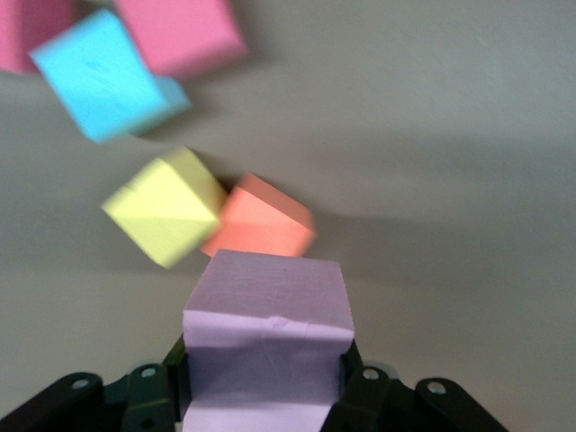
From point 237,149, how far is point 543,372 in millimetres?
399

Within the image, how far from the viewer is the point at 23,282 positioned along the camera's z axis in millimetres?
337

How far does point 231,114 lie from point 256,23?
71mm

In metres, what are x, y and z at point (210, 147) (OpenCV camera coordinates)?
(-0.069, -0.062, 0.296)

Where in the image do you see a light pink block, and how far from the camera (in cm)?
(266,341), 12.8 cm

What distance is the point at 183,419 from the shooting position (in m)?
0.126

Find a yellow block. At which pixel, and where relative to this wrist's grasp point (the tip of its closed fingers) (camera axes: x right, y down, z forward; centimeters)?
(166, 204), offset (-7.8, -7.3, 8.3)

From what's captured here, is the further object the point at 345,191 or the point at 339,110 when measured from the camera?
the point at 345,191

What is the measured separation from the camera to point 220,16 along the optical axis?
0.210 metres

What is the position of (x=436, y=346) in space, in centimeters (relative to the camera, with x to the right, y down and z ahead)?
(15.3, 13.3, 36.5)

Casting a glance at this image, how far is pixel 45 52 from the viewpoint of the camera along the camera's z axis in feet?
0.709

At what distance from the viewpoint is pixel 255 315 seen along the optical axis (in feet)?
0.415

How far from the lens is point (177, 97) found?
10.08 inches

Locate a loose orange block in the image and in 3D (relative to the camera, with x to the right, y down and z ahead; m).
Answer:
[261, 221], at (-0.022, 0.001, 0.258)

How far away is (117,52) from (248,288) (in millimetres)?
176

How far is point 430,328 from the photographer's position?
0.357 m

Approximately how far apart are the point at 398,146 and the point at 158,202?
199 millimetres

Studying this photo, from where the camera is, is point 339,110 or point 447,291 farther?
point 447,291

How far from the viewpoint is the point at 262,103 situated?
0.936ft

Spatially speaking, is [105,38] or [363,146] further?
[363,146]
